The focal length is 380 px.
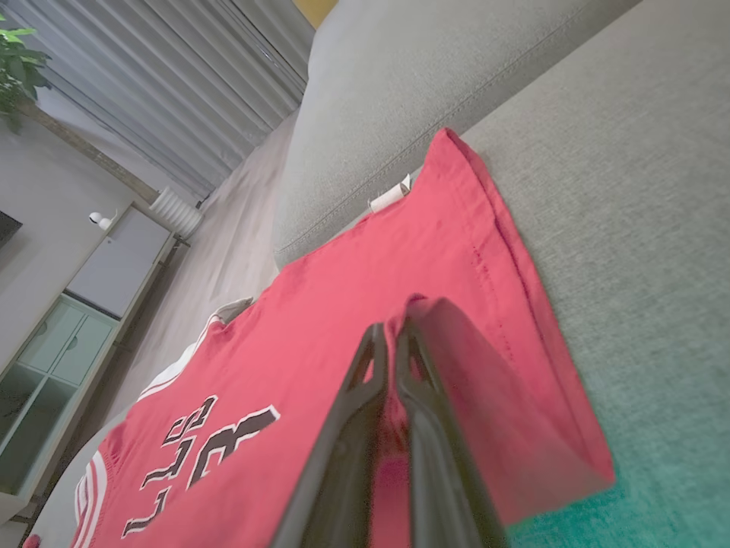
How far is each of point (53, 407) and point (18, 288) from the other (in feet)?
2.667

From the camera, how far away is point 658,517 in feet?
0.264

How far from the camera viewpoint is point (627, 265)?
0.124 meters

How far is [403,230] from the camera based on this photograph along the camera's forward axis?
23.3cm

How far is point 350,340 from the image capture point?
193 millimetres

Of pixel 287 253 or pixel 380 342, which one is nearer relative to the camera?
pixel 380 342

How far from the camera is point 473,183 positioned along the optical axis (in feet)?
0.675

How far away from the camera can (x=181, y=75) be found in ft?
10.655

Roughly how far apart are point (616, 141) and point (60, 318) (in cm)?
249.2

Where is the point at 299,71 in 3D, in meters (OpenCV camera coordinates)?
(-0.529, -1.656, 3.250)

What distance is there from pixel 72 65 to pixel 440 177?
408.1cm

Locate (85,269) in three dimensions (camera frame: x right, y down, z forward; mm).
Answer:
(-1597, -21, 2225)

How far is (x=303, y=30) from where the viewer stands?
3.074 metres

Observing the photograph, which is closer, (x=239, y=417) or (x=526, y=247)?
(x=526, y=247)

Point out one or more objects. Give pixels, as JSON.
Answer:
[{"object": "red cloth", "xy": [457, 342]}]

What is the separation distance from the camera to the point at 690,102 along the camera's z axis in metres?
0.149

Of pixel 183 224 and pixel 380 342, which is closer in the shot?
pixel 380 342

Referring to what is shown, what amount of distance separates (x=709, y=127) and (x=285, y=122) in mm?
3481
